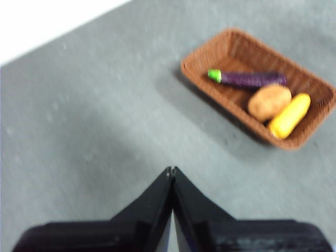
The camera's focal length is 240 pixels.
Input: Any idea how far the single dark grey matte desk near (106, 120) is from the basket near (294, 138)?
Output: 38.7 cm
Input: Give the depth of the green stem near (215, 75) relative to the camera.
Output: Close to 55.4 cm.
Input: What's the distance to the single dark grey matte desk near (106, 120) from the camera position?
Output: Its depth is about 52.8 cm.
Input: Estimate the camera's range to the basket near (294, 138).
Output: Roughly 45.6 cm.
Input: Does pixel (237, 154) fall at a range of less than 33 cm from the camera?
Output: No
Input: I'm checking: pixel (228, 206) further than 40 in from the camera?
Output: No
